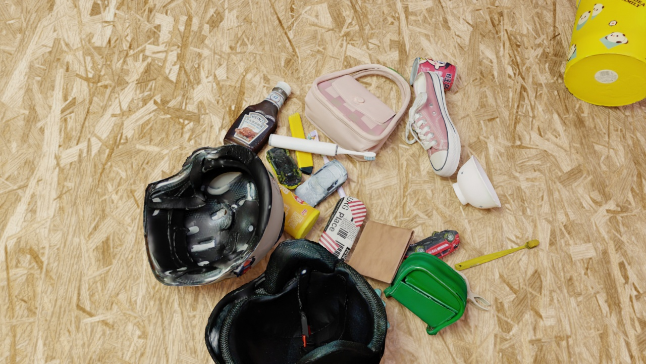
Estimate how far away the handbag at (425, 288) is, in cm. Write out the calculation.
Edges: (400, 264), (460, 317)
True size across the view ≈ 14.5 cm
Size in pixels = √((460 − 400)² + (317 − 264)²) = 80 px
Focal length ≈ 460 px
Distance from the camera = focal length × true size ÷ size in pixels = 460 × 14.5 ÷ 80 = 83.4 cm
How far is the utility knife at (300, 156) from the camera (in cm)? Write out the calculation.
Edges: (294, 113), (308, 175)
True size across the view ≈ 13.5 cm
Size in pixels = √((308 − 294)² + (175 − 113)²) = 64 px
Distance from the camera = focal length × true size ÷ size in pixels = 460 × 13.5 ÷ 64 = 97.0 cm
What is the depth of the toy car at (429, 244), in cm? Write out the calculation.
Edges: (404, 258), (457, 232)
True size across the view ≈ 11.5 cm
Size in pixels = √((457 − 404)² + (258 − 232)²) = 59 px
Distance from the camera = focal length × true size ÷ size in pixels = 460 × 11.5 ÷ 59 = 89.7 cm
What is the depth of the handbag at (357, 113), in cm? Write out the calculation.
Edges: (304, 101), (410, 101)
True size across the view ≈ 23.1 cm
Size in pixels = 410 − 304 = 106 px
Distance from the camera = focal length × true size ÷ size in pixels = 460 × 23.1 ÷ 106 = 100.2 cm
